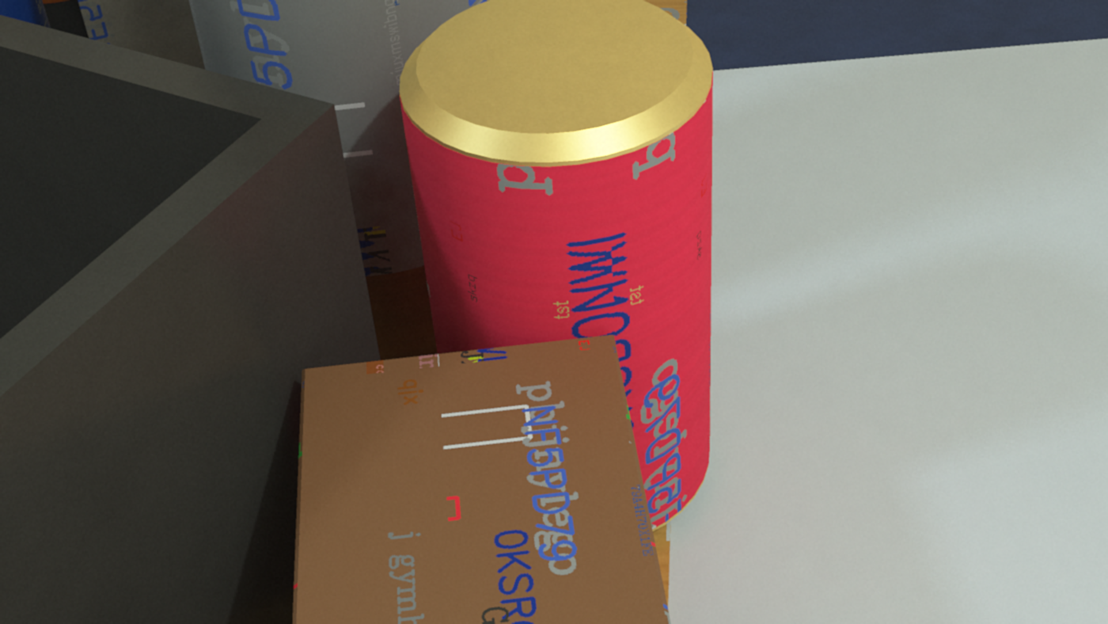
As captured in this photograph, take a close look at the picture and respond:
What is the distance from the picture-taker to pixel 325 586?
0.916 feet

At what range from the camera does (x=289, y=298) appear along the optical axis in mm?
321

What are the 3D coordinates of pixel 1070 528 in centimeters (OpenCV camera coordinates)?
(12.6, 5.3, 37.6)

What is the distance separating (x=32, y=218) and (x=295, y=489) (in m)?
0.101

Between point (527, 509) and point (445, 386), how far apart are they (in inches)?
1.55

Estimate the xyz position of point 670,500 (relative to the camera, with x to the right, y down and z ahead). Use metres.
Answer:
(0.028, 0.046, 0.373)

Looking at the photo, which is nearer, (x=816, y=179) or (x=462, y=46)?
(x=462, y=46)

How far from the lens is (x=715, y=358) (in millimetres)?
431

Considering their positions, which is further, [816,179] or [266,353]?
[816,179]

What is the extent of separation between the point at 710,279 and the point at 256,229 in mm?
106

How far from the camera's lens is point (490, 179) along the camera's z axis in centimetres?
30.5

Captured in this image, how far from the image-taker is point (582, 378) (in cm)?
31.7

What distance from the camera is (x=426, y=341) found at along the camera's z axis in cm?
41.9

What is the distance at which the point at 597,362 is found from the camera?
0.321 m

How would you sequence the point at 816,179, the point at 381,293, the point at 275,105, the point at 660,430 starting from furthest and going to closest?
the point at 816,179 → the point at 381,293 → the point at 660,430 → the point at 275,105

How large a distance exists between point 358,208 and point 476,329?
67 millimetres

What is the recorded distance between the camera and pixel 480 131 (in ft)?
0.993

